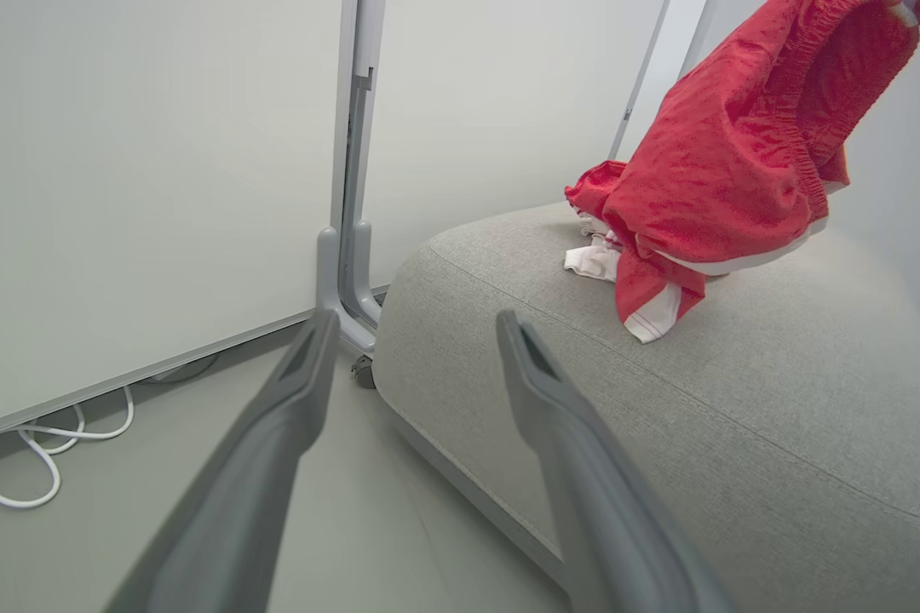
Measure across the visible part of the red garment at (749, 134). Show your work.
Real size ≈ 14.3 cm
Endpoints: (689, 72), (828, 214)
Size in pixels = sqrt((828 - 689)^2 + (214 - 72)^2) = 199 px
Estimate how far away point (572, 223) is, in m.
0.56
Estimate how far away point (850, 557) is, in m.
0.25
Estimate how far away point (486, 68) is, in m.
0.83
